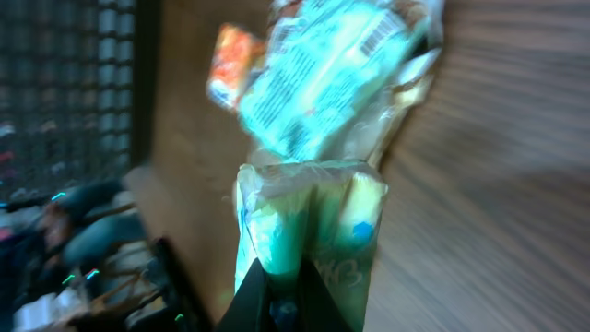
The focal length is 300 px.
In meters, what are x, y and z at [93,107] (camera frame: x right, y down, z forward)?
(-0.286, -0.083, 0.426)

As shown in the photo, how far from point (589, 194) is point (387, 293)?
132mm

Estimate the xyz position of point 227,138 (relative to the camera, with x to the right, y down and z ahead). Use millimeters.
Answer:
(-76, -30, 349)

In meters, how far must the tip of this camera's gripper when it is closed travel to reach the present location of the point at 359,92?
0.117

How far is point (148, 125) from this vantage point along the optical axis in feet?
1.656

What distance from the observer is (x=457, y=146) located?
0.175m

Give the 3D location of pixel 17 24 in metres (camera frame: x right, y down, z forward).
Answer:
(-0.307, -0.157, 0.332)

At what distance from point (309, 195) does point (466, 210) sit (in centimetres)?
13.4

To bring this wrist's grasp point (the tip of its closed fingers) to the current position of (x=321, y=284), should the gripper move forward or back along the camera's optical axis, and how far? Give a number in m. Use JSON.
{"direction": "back", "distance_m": 0.021}

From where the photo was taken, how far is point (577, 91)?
13.7cm

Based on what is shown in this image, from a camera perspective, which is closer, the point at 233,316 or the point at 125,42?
the point at 233,316

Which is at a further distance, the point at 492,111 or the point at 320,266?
the point at 492,111

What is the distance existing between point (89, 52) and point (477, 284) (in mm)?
490

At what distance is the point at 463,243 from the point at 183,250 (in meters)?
0.409

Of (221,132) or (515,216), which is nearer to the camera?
(515,216)

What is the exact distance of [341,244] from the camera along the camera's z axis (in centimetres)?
9.4

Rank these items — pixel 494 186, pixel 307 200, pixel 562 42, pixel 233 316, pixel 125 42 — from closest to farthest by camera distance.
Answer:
pixel 233 316 → pixel 307 200 → pixel 562 42 → pixel 494 186 → pixel 125 42

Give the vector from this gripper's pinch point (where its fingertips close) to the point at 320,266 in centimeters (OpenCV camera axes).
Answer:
(0.9, -0.3, 0.1)

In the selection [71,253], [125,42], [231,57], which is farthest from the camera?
[71,253]

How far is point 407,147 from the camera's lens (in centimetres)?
19.7

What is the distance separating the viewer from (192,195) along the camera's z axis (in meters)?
0.429

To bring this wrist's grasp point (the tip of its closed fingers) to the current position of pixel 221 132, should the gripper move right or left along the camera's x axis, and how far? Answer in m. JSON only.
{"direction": "left", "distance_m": 0.084}

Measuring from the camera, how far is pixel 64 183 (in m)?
0.443

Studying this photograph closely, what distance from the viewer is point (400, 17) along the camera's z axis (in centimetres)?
16.1

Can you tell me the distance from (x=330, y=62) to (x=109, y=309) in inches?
16.32

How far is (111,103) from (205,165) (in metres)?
0.187

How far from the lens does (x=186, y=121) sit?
0.420m
